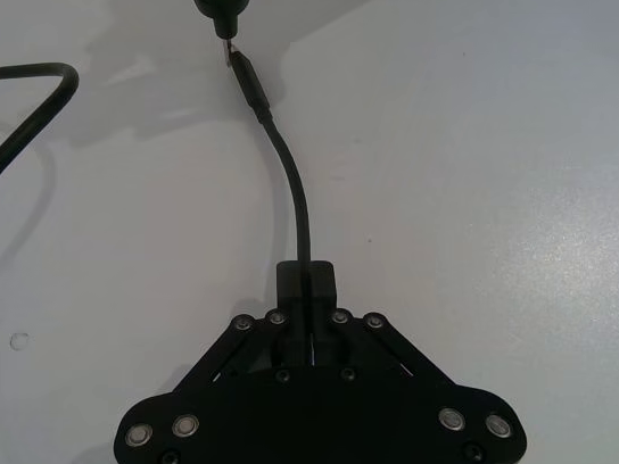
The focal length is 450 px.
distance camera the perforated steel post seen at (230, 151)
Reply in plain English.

I can't spot any perforated steel post.

